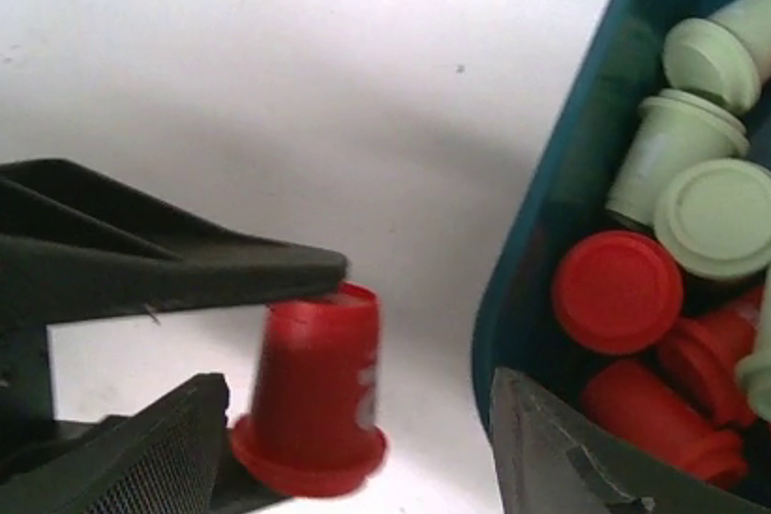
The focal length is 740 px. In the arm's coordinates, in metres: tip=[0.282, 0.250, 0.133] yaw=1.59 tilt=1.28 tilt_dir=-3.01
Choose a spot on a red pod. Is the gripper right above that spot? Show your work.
Red pod: at (308, 439)
Where the gripper would land: (365, 414)
Gap right in the image ~ -0.012 m
Gap up in the image ~ -0.005 m
Image right, in the arm's axes = (cos(yaw), sin(yaw)) = (cos(1.59), sin(1.59)) = (-0.019, 1.000)
Image up, in the arm's axes = (-sin(yaw), cos(yaw)) = (-1.000, -0.019)
Move = gap right * image right + gap up * image up = -0.012 * (-0.019, 1.000) + (-0.005) * (-1.000, -0.019) = (0.005, -0.012) m
Goal = tip + move = (0.282, 0.250) + (0.005, -0.012) = (0.287, 0.238) m
Distance to move = sqrt(0.005**2 + (-0.012)**2) = 0.013 m
Lined up (within 0.02 m)? 0.013 < 0.02, so yes
